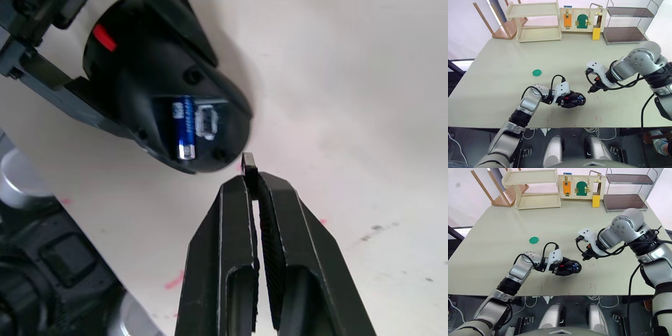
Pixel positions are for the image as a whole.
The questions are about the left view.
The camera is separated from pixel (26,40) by 5 inches.
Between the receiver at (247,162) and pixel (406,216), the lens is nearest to the receiver at (247,162).
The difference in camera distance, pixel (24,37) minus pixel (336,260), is 2 inches.
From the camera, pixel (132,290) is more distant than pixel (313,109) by 2 inches.
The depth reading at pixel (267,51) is 6 inches.
